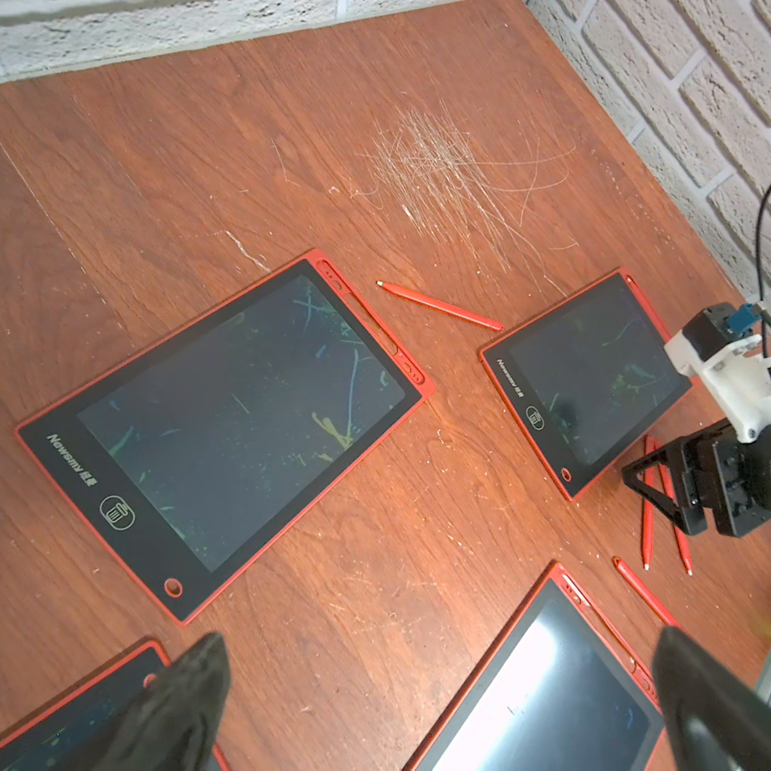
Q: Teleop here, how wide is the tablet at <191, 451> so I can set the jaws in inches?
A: 5.6
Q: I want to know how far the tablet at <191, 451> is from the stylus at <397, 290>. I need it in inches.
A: 7.3
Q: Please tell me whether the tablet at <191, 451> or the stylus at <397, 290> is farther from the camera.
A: stylus
